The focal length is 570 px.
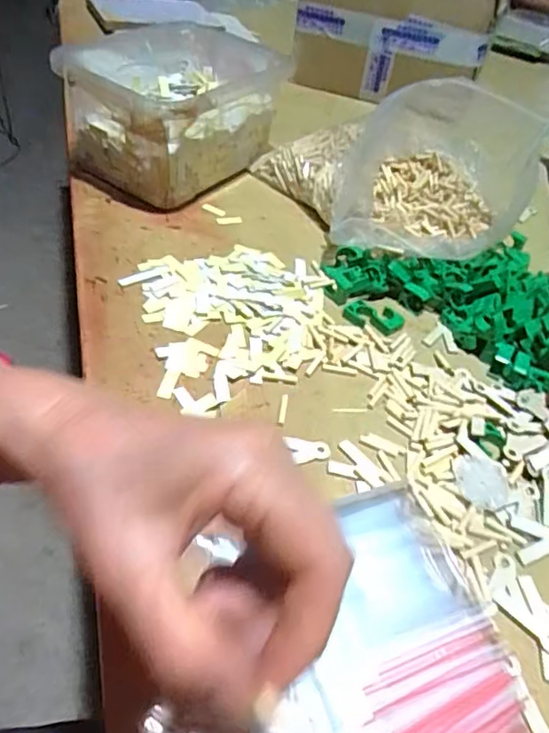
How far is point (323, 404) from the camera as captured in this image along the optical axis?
0.454 meters

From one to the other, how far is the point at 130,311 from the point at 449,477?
292mm

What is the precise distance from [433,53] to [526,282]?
0.505 meters

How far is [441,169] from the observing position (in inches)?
26.88

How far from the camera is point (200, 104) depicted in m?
0.534

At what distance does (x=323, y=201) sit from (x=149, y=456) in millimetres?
487

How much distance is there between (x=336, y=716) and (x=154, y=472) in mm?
195

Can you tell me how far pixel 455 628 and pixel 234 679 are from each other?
0.208 metres

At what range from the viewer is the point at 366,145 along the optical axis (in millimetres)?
551

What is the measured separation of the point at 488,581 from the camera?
0.368 m

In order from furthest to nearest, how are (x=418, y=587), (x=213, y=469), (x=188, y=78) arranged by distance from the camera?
1. (x=188, y=78)
2. (x=418, y=587)
3. (x=213, y=469)

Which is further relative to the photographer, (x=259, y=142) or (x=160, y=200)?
(x=259, y=142)

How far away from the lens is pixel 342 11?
837 millimetres

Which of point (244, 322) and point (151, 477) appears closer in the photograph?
point (151, 477)

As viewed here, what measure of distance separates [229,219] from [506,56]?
0.948m

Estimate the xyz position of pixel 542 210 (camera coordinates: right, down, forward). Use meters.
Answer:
(0.337, -0.196, 0.716)

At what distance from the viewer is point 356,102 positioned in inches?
35.95

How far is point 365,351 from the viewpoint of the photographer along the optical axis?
49.7cm

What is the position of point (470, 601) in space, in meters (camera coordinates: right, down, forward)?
(0.119, 0.142, 0.354)

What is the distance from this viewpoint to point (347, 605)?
335 millimetres

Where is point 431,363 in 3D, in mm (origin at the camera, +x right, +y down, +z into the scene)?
(136, -3, 498)

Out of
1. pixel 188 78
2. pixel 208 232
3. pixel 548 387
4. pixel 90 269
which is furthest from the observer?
pixel 188 78

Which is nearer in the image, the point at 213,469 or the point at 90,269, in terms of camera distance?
the point at 213,469
